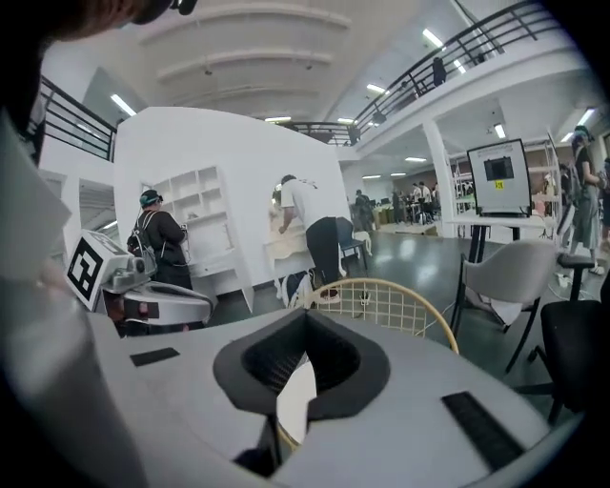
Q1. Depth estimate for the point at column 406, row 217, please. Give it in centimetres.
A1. 520.7 centimetres

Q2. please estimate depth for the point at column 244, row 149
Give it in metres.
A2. 1.805 metres

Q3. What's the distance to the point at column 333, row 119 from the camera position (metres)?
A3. 5.546 metres

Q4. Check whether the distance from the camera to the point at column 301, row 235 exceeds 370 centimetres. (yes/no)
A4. no

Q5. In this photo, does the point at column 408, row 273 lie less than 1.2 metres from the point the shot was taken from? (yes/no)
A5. no

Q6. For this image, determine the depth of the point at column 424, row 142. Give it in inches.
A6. 116.9 inches

